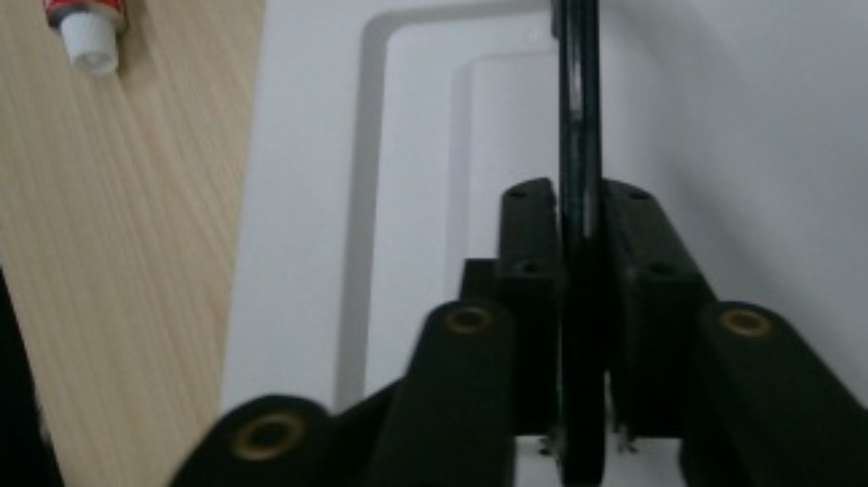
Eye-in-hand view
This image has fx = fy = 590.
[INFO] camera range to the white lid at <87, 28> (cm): 19
